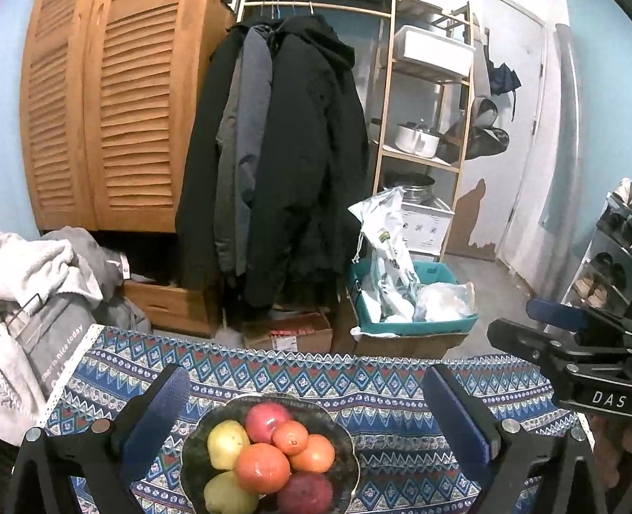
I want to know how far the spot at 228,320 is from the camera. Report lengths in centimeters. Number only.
101.3
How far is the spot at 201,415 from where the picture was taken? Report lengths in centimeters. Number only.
38.4
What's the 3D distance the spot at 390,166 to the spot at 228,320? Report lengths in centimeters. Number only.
87.6
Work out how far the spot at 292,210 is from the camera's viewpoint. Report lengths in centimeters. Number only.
61.0
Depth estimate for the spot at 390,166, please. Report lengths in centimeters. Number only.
107.5
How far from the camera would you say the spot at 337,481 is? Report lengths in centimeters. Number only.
28.9
